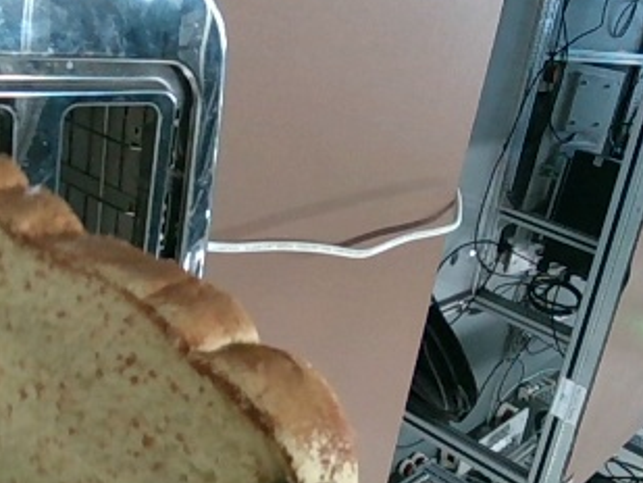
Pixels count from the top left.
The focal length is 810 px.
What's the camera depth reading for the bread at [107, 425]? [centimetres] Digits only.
18.0
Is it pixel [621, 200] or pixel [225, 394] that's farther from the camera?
pixel [621, 200]
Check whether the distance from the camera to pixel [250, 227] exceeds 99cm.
No.
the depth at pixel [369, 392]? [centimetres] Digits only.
80.6
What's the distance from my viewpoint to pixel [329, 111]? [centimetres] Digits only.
61.3
